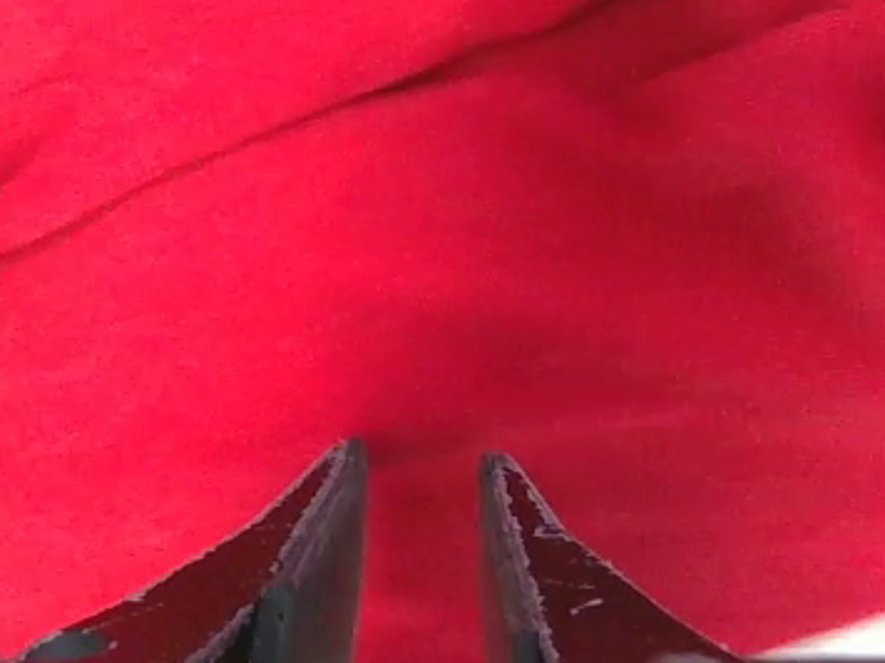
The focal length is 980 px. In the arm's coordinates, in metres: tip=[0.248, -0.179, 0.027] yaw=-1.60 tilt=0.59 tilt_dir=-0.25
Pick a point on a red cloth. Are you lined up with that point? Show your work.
Red cloth: pixel (737, 140)
Going straight down, the gripper lands at: (409, 429)
Offset right in the picture ≈ 0.052 m
Offset up in the picture ≈ 0.050 m
Picture right, in the arm's axes = (cos(yaw), sin(yaw)) = (cos(-1.60), sin(-1.60)) = (-0.029, -1.000)
Picture up, in the arm's axes = (-sin(yaw), cos(yaw)) = (1.000, -0.029)
Move = offset right · picture right + offset up · picture up = 0.052 · (-0.029, -1.000) + 0.050 · (1.000, -0.029) = (0.048, -0.053) m
New position = tip + move = (0.248, -0.179) + (0.048, -0.053) = (0.296, -0.232) m
Length of the move = √(0.048² + (-0.053)²) = 0.072 m
Lined up (within 0.02 m)? 0.072 ≥ 0.02, so no
